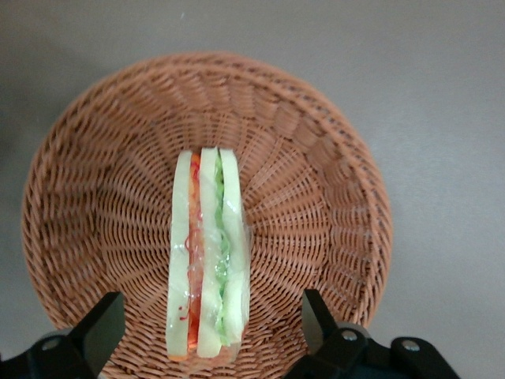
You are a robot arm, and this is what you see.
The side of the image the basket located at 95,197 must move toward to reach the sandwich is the right.
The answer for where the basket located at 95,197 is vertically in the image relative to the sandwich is up.
